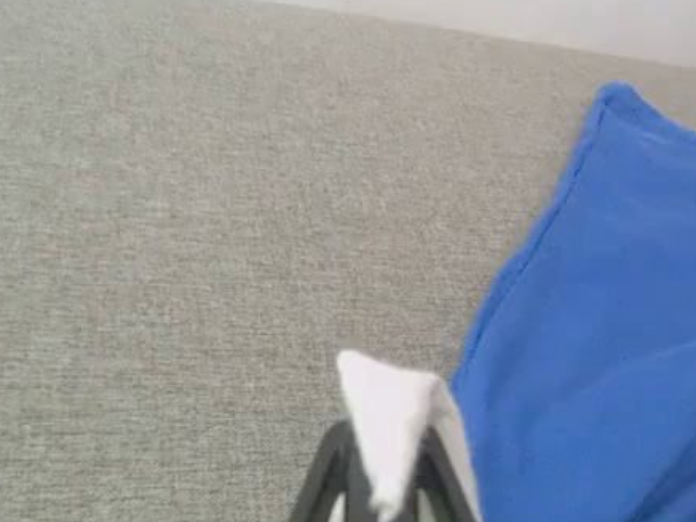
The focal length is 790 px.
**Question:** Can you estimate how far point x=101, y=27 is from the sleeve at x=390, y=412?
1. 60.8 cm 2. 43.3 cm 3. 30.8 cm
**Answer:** 3.

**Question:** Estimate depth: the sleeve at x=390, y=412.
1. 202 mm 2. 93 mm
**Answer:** 2.

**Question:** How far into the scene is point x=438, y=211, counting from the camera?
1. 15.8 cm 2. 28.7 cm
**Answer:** 2.

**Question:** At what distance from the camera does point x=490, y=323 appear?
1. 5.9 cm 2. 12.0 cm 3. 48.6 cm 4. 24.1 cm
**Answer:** 4.

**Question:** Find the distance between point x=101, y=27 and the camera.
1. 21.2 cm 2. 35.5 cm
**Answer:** 2.

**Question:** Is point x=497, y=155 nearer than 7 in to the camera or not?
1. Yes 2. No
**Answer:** 2.

